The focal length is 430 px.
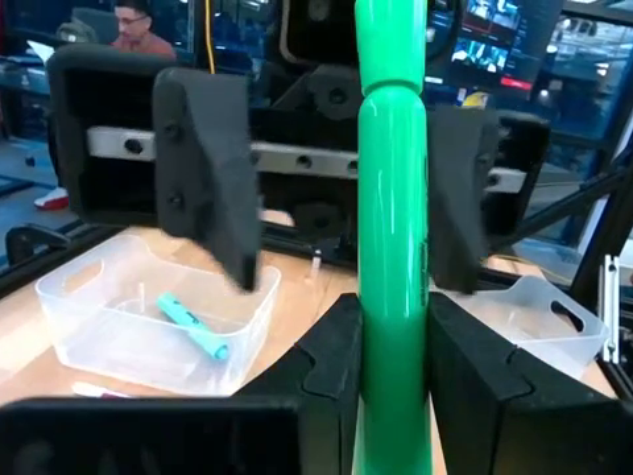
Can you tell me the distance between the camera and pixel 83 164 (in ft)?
0.496

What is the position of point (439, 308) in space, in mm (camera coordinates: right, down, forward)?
(28, 16, 94)

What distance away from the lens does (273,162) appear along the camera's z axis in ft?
0.521

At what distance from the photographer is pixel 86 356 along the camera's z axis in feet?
1.344

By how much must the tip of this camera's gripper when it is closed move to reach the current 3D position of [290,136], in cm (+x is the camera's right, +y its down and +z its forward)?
(-2.9, -5.8, 5.3)

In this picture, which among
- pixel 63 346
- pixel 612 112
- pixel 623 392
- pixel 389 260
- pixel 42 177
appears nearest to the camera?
pixel 389 260

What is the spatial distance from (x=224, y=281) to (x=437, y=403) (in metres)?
0.434

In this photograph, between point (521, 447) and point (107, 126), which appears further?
point (107, 126)

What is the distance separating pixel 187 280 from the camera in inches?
20.17

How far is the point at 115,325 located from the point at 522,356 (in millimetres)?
382

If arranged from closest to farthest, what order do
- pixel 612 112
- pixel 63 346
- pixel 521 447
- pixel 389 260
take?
pixel 521 447 < pixel 389 260 < pixel 63 346 < pixel 612 112

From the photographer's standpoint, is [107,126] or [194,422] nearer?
[194,422]

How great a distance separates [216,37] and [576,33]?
8.478 ft

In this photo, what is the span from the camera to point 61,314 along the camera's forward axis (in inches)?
15.50

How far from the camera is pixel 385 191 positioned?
0.093 meters

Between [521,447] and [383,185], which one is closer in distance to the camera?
[521,447]

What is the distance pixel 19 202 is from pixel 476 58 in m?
2.814

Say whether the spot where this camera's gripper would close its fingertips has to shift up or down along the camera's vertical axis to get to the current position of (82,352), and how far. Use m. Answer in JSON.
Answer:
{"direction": "down", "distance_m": 0.086}

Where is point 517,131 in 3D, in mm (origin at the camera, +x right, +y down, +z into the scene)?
(84, -45, 172)

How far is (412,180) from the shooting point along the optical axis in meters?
0.092

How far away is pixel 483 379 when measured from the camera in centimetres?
6.6

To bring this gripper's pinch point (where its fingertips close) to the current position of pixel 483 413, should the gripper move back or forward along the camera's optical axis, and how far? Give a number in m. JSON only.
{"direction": "back", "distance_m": 0.041}

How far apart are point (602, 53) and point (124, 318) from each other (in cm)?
359.6

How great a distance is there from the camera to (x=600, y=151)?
302.2cm

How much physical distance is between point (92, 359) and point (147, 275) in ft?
0.434

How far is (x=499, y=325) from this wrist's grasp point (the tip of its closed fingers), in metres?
0.521

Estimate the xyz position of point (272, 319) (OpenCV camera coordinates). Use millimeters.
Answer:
(-53, 101, 532)
